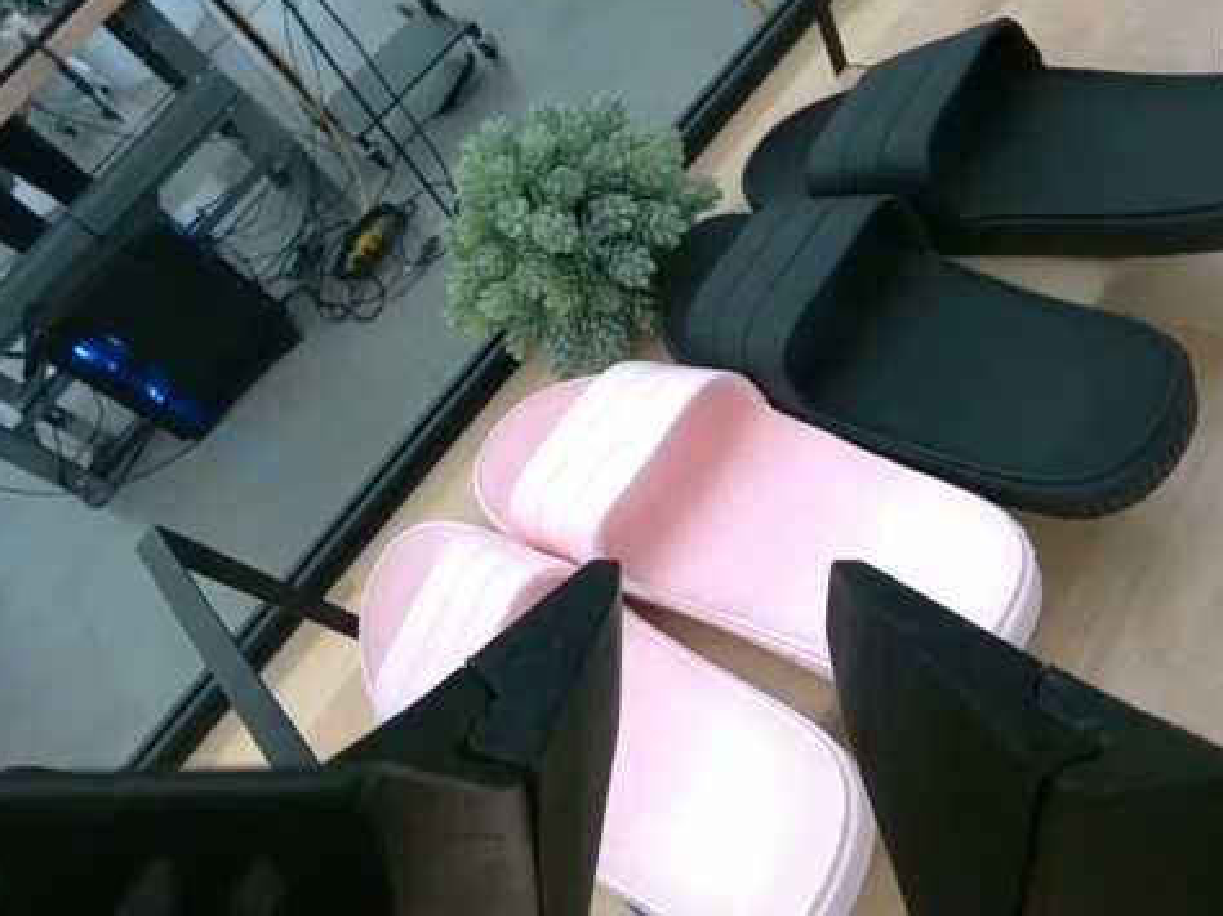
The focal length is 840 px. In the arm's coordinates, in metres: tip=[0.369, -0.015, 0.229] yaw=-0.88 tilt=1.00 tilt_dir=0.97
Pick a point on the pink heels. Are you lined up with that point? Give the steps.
Pink heels: pixel (703, 545)
Spot straight below the gripper: (964, 860)
Error right in the image ~ -0.069 m
Error up in the image ~ 0.109 m
Image right, in the arm's axes = (cos(yaw), sin(yaw)) = (cos(-0.88), sin(-0.88)) = (0.637, -0.771)
Image up, in the arm's axes = (-sin(yaw), cos(yaw)) = (0.771, 0.637)
Move = error right * image right + error up * image up = -0.069 * (0.637, -0.771) + 0.109 * (0.771, 0.637) = (0.040, 0.123) m
Goal = tip + move = (0.369, -0.015) + (0.040, 0.123) = (0.409, 0.108) m
Length of the move = sqrt(0.040**2 + 0.123**2) = 0.129 m
Lined up (within 0.02 m)? 0.129 >= 0.02, so no
